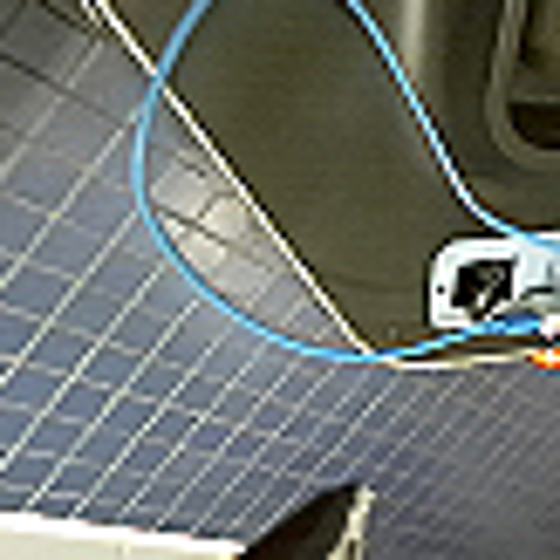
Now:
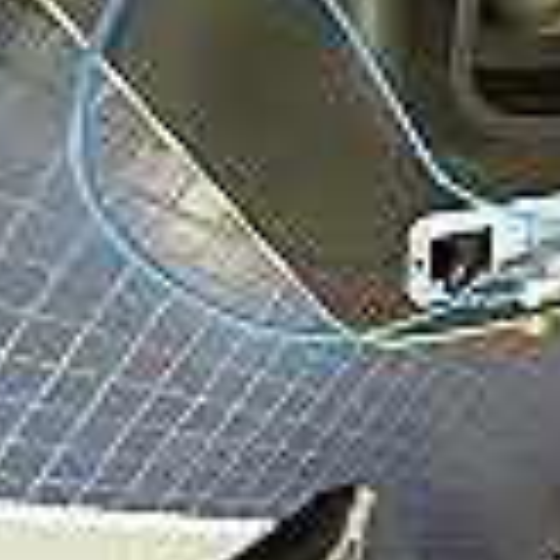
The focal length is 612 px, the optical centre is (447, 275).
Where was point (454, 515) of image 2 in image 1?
[457, 549]
